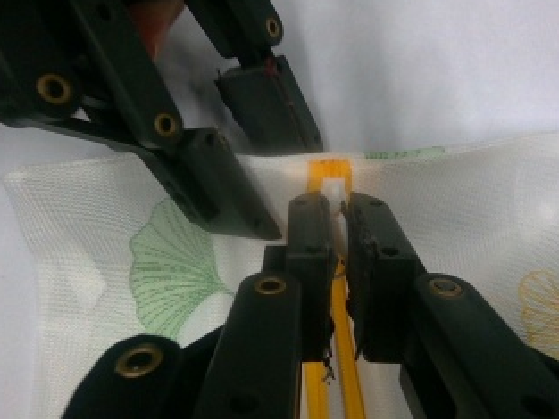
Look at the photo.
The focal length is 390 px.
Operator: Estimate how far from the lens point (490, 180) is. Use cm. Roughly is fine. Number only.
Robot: 13
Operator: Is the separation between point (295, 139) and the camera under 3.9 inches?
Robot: No
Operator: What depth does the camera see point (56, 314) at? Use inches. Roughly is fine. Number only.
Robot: 5
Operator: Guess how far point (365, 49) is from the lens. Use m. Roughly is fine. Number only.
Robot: 0.16
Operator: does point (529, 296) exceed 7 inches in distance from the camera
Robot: No
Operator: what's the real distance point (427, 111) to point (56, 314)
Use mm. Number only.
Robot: 154
